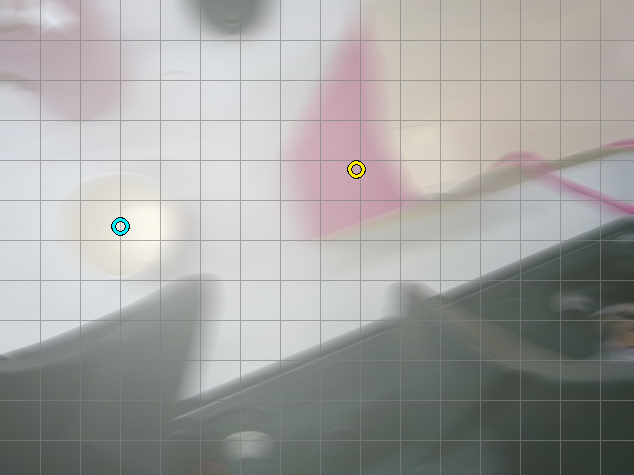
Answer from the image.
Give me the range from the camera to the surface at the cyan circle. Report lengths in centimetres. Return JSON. {"estimate_cm": 39.0}
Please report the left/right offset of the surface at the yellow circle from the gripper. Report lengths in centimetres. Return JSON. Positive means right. {"right_cm": 3.0}
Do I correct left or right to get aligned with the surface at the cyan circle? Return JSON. {"estimate": "left"}
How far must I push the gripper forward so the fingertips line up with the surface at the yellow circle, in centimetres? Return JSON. {"estimate_cm": 11.1}
